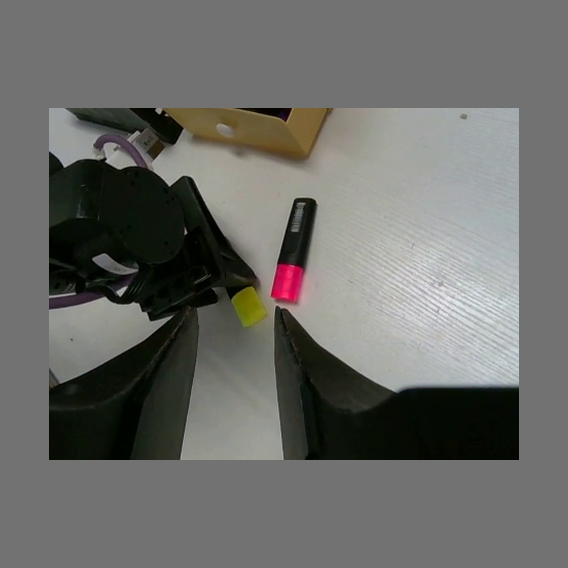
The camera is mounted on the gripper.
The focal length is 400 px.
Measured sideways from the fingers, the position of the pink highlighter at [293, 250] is 0.044 m right.
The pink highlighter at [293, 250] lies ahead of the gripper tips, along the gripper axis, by 0.182 m.
